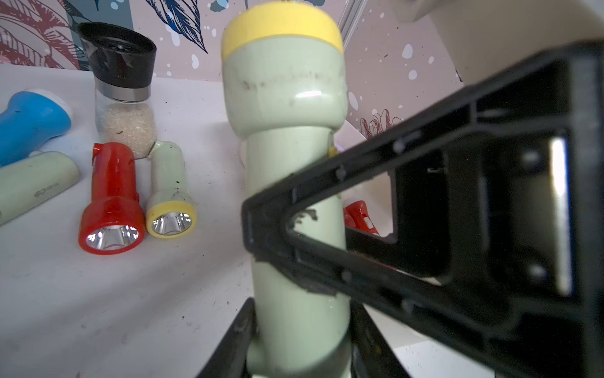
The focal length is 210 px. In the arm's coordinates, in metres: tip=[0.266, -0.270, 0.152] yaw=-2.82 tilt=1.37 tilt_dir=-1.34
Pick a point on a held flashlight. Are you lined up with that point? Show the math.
Held flashlight: at (293, 163)
Where the gripper would land if it went straight down: (236, 377)
Offset right in the image ≈ -0.027 m (measured in the arm's xy plane; from this camera angle, the point appears right of the landing spot)
Offset up in the image ≈ 0.010 m
Image right, in the arm's axes = (cos(yaw), sin(yaw)) = (cos(-2.82), sin(-2.82)) = (-0.949, -0.316)
Image up, in the arm's axes = (-sin(yaw), cos(yaw)) = (0.316, -0.949)
Move = offset right × image right + offset up × image up = -0.027 × (-0.949, -0.316) + 0.010 × (0.316, -0.949) = (0.029, -0.001) m
Target = tip + move = (0.266, -0.270) + (0.029, -0.001) = (0.295, -0.271) m
Distance to move = √(0.029² + (-0.001)²) = 0.029 m
Lined up (within 0.02 m)? 0.029 ≥ 0.02, so no
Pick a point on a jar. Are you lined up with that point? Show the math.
Jar: at (124, 98)
Where the gripper would land if it went straight down: (236, 377)
Offset right in the image ≈ -0.186 m
Offset up in the image ≈ 0.196 m
Image right, in the arm's axes = (cos(yaw), sin(yaw)) = (cos(-2.82), sin(-2.82)) = (-0.949, -0.316)
Image up, in the arm's axes = (-sin(yaw), cos(yaw)) = (0.316, -0.949)
Move = offset right × image right + offset up × image up = -0.186 × (-0.949, -0.316) + 0.196 × (0.316, -0.949) = (0.238, -0.127) m
Target = tip + move = (0.266, -0.270) + (0.238, -0.127) = (0.504, -0.397) m
Distance to move = √(0.238² + (-0.127)²) = 0.270 m
Lined up (within 0.02 m)? 0.270 ≥ 0.02, so no
